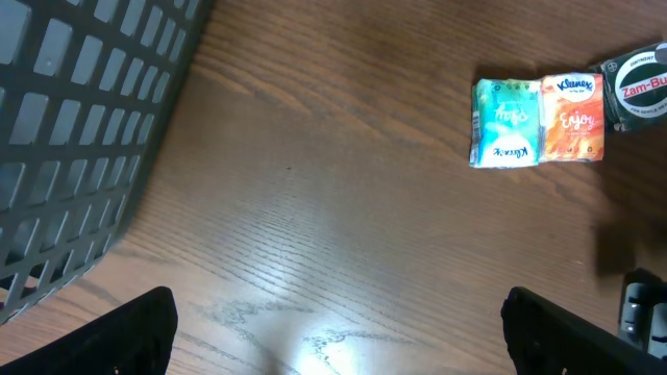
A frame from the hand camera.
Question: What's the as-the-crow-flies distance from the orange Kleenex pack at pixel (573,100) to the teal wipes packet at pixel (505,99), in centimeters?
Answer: 5.6 centimeters

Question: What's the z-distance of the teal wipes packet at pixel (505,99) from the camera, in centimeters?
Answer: 28.2 centimeters

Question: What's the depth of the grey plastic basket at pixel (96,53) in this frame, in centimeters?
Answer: 18.3 centimeters

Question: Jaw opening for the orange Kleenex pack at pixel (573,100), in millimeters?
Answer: 52 millimeters

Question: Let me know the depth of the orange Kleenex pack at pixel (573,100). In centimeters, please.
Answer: 28.0 centimeters

